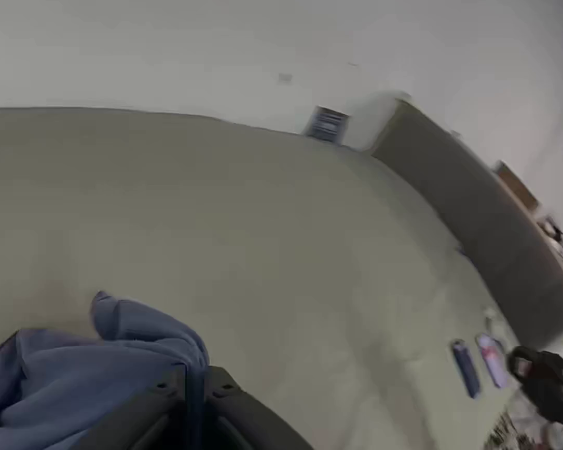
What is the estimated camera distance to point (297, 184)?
803mm

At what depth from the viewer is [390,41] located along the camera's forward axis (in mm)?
1097

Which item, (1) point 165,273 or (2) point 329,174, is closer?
(1) point 165,273

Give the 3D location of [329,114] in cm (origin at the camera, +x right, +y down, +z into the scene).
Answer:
(22.5, -47.5, 124.0)

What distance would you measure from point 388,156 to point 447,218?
0.391 metres

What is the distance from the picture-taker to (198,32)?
2.460ft

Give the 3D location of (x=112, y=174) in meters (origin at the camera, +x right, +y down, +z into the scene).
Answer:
(-0.320, -0.104, 0.500)

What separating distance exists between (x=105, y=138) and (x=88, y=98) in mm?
262

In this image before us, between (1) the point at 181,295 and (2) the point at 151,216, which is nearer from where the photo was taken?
(1) the point at 181,295

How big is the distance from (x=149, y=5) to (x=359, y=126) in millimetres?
1059

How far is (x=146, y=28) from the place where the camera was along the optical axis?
0.660m

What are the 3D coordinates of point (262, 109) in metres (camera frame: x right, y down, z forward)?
(-0.053, -0.434, 1.067)

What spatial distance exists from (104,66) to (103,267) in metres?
0.666

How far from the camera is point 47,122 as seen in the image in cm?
54.6

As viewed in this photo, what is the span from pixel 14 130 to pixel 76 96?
26.3cm

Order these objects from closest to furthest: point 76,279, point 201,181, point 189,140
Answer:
point 76,279, point 201,181, point 189,140

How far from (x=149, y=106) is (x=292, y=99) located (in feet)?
1.788

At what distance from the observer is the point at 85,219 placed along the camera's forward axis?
0.391m

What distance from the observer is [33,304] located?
0.256 m

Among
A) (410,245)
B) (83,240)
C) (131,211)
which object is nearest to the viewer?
(83,240)

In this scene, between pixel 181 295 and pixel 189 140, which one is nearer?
pixel 181 295

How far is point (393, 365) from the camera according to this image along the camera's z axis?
0.494 meters

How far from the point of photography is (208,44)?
0.791 meters
